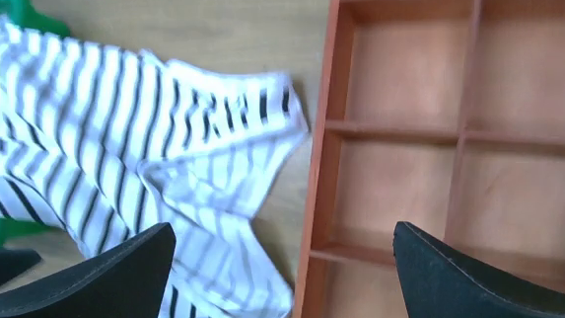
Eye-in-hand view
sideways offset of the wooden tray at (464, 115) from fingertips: Right 10.4 cm.
